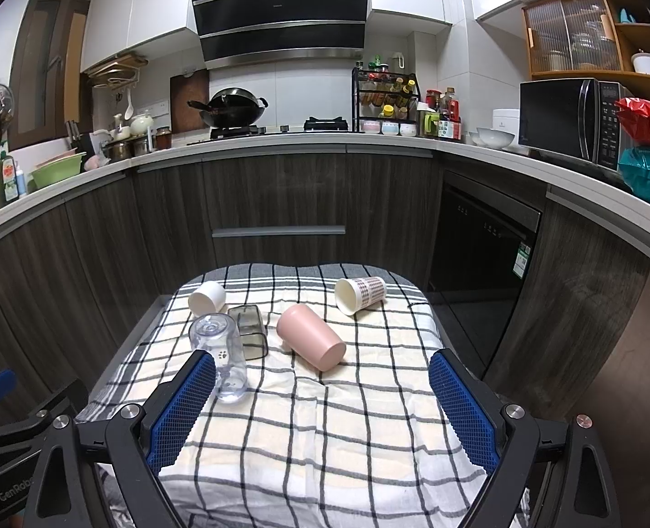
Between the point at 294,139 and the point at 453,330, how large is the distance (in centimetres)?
95.2

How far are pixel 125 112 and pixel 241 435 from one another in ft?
6.30

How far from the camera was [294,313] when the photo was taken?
0.45 metres

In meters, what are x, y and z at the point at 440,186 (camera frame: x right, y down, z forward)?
(0.481, -0.324, 1.069)

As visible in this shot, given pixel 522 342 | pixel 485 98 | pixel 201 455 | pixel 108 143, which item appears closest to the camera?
pixel 201 455

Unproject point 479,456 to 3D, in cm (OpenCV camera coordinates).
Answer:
(4.8, 5.8, 6.1)

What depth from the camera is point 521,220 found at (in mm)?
568

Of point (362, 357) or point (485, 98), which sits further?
point (485, 98)

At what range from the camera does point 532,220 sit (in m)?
0.52

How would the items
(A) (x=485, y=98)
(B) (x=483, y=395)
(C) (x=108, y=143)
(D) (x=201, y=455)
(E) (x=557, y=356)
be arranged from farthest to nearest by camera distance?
(C) (x=108, y=143) > (A) (x=485, y=98) > (E) (x=557, y=356) > (D) (x=201, y=455) > (B) (x=483, y=395)

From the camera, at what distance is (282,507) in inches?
9.15

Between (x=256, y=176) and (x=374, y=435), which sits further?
(x=256, y=176)

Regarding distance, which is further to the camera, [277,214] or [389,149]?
[277,214]

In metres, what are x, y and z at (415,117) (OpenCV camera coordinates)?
(0.468, -0.766, 1.264)

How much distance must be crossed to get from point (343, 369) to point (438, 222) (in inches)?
36.15

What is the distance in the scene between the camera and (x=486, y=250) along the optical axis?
0.75 m

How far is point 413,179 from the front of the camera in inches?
42.37

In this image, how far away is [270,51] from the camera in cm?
117.5

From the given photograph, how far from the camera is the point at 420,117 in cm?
122.6

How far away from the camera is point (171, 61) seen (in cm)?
120.3

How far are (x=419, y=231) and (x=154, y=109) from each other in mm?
1729

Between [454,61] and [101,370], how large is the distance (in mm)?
2079

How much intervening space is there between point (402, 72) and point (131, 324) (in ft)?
6.19
